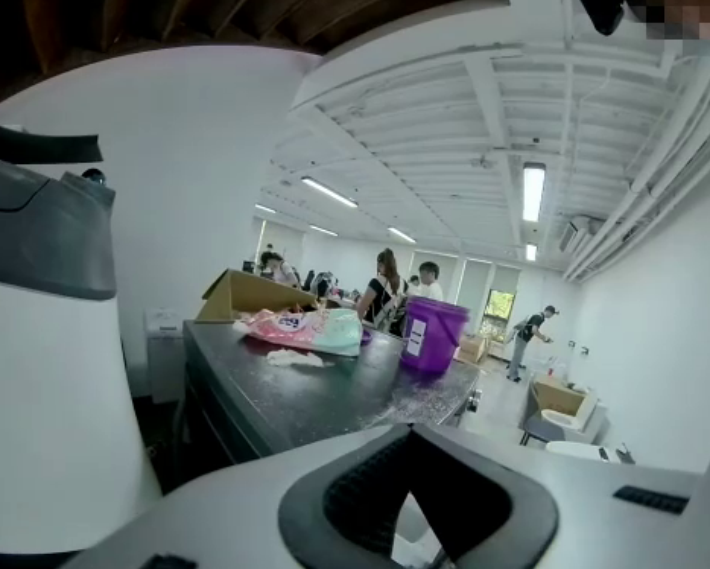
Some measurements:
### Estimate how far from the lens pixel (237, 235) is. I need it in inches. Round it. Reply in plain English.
From the viewpoint of this photo, pixel (237, 235) is 56 inches away.

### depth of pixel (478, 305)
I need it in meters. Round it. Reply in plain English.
The range from the camera to pixel (478, 305) is 3.71 meters.

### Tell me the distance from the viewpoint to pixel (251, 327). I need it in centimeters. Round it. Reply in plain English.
From where the picture was taken, pixel (251, 327) is about 48 centimeters away.

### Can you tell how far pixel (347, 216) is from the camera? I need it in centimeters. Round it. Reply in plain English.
The distance between the lens and pixel (347, 216) is 428 centimeters.

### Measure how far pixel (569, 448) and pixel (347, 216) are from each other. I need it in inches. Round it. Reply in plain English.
The actual distance between pixel (569, 448) and pixel (347, 216) is close to 174 inches.

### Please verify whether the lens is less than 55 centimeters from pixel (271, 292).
no

